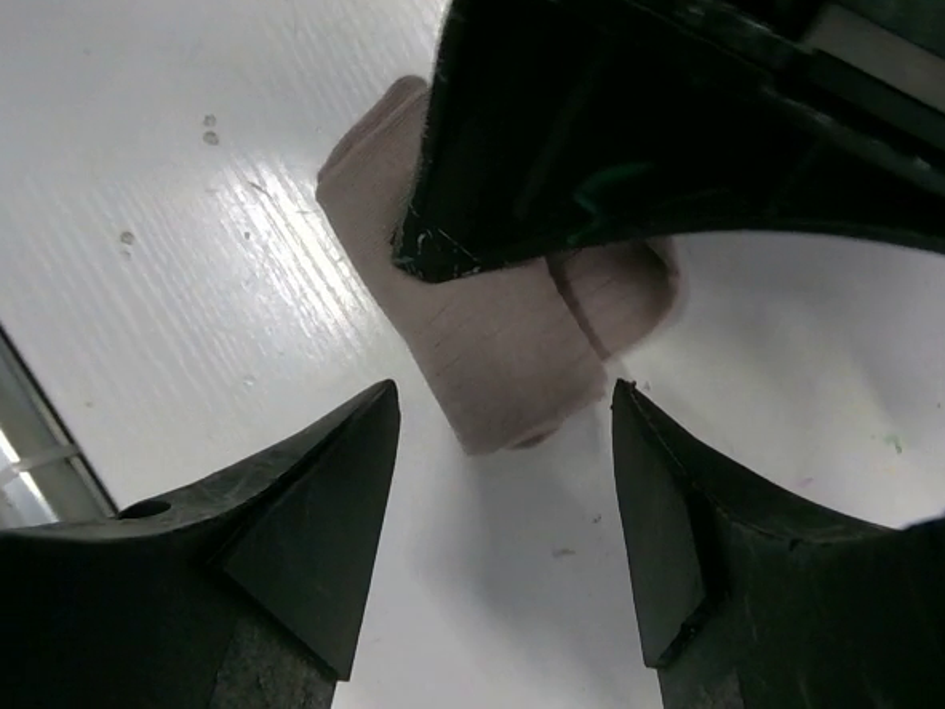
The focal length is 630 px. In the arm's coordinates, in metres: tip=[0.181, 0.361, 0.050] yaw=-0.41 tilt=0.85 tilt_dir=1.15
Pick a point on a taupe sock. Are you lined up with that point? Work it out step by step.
Taupe sock: pixel (509, 344)
Going straight down, the gripper lands at: (505, 386)
Gap right in the picture ≈ 0.001 m
Gap up in the picture ≈ 0.011 m
Picture right, in the arm's axes = (cos(yaw), sin(yaw)) = (cos(-0.41), sin(-0.41)) = (0.917, -0.399)
Picture up, in the arm's axes = (-sin(yaw), cos(yaw)) = (0.399, 0.917)
Move = gap right · picture right + gap up · picture up = 0.001 · (0.917, -0.399) + 0.011 · (0.399, 0.917) = (0.005, 0.010) m
New position = tip + move = (0.181, 0.361) + (0.005, 0.010) = (0.186, 0.371) m
Length of the move = √(0.005² + 0.010²) = 0.011 m
Lined up (within 0.02 m)? 0.011 < 0.02, so yes
